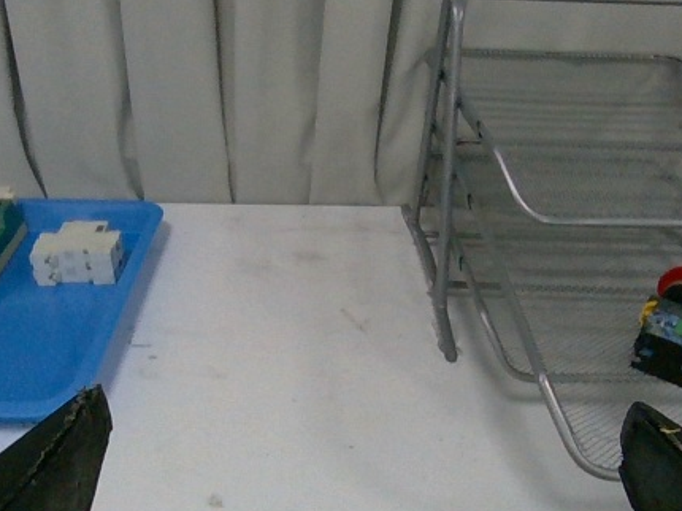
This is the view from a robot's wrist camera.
Tell me the width of the white terminal block at (76, 254) in the real world.
A) 5.5cm
B) 13.1cm
C) 8.5cm

C

how far away is the rack at (448, 192) from the camera in this shot
A) 53.8cm
B) 22.0cm
C) 34.4cm
D) 14.1cm

A

Any idea how far the button at (681, 324) is from the white terminal block at (76, 254)?
A) 102.6cm
B) 49.4cm
C) 23.8cm
D) 212.9cm

B

Please compare the white terminal block at (76, 254) and the button at (681, 324) and say which is nearer to the camera.
A) the white terminal block
B) the button

B

